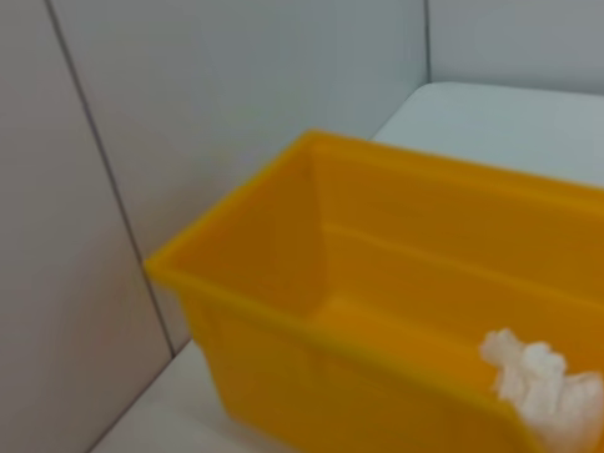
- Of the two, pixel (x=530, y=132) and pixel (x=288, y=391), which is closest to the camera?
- pixel (x=288, y=391)
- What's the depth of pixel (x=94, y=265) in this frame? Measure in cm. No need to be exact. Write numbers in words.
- thirty-nine centimetres
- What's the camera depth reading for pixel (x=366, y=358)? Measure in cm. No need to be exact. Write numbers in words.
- twenty-nine centimetres
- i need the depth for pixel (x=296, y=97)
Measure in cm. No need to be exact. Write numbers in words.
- fifty-three centimetres
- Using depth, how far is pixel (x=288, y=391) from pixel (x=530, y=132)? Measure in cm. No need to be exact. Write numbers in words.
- thirty-six centimetres
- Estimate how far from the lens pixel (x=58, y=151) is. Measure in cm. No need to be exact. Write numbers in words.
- thirty-six centimetres
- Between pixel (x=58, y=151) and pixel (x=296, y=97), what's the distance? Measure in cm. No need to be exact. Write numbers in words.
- twenty-two centimetres
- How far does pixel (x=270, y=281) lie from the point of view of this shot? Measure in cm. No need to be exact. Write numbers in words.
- forty-two centimetres
